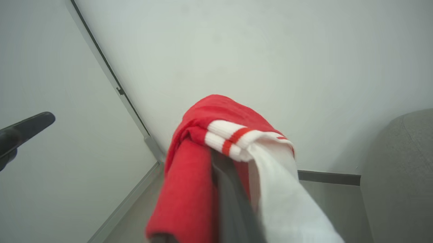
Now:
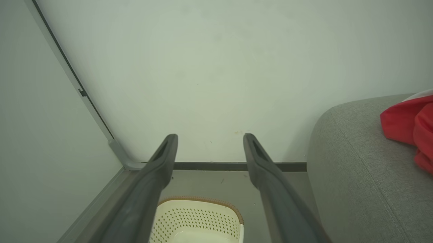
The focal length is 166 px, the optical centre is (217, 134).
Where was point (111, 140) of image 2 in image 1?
[147, 136]
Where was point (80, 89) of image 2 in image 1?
[118, 88]
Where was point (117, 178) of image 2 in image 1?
[152, 173]
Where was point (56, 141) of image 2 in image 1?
[97, 138]
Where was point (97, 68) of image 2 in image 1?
[132, 67]
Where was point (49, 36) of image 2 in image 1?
[89, 38]
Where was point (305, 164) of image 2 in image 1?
[358, 177]
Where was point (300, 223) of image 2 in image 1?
on the gripper
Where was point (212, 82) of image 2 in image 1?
[248, 79]
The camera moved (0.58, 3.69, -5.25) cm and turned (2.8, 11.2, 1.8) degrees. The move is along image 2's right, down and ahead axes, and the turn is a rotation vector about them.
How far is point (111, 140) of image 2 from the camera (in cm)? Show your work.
In image 1: (147, 136)
Lens distortion: small
Without the rotation = (147, 136) rotated by (-2.8, -11.2, -1.8) degrees = (105, 148)
Disparity in y = 148 - 140 = 8 px, too small to triangulate
Depth by eye ≈ 84.2 cm
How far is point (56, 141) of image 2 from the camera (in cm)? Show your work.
In image 1: (97, 138)
Lens distortion: too large to triangulate
Depth by eye ≈ 62.1 cm
